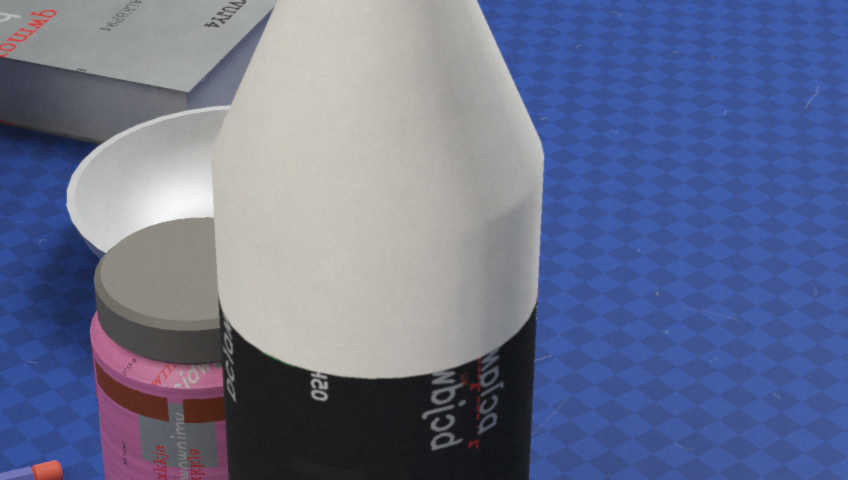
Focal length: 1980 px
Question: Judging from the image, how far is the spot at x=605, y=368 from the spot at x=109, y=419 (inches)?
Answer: 7.8

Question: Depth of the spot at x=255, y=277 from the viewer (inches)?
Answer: 17.2

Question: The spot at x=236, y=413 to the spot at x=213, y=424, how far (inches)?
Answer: 3.7

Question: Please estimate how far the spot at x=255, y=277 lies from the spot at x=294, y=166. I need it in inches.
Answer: 1.2

